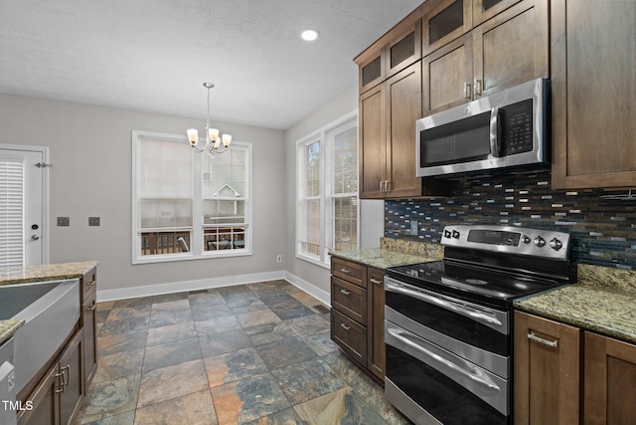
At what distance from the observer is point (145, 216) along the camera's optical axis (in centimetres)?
461

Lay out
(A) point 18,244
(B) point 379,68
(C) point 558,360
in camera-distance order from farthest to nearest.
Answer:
1. (A) point 18,244
2. (B) point 379,68
3. (C) point 558,360

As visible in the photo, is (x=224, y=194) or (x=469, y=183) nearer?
(x=469, y=183)

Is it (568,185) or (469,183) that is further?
(469,183)

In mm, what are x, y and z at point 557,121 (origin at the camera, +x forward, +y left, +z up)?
(1411, -1097, 413)

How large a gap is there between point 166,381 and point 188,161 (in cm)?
339

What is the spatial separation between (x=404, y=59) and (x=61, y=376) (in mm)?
2847

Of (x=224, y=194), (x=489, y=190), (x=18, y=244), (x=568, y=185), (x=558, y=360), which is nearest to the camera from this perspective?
(x=558, y=360)

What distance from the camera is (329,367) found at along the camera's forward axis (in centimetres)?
248

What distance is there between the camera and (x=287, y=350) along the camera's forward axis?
2777mm

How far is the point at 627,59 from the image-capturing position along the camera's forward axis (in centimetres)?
120

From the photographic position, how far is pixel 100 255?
13.9 ft

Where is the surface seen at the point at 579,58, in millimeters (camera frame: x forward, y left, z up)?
(1332, -1130, 665)

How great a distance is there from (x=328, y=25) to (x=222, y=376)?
2.85 meters

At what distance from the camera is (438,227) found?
96.1 inches

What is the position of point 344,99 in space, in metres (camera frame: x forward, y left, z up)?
(3.73, -0.32, 1.37)

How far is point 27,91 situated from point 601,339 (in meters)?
5.49

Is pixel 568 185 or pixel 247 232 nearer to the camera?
pixel 568 185

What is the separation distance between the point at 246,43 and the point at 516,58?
205 centimetres

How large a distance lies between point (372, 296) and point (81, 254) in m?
4.05

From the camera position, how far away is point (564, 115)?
54.5 inches

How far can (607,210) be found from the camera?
154cm

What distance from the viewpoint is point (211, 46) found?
2688mm
